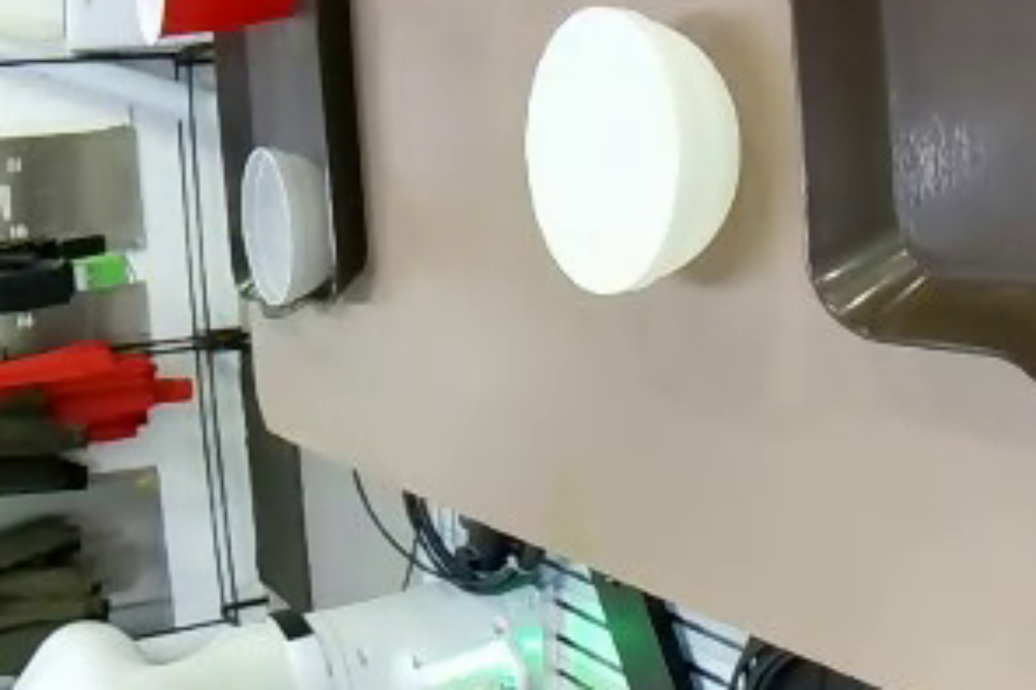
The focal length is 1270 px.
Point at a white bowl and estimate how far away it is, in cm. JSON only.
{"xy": [635, 117], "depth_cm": 46.2}
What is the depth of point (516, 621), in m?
1.028
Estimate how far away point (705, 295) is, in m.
0.520
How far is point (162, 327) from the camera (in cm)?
426.9
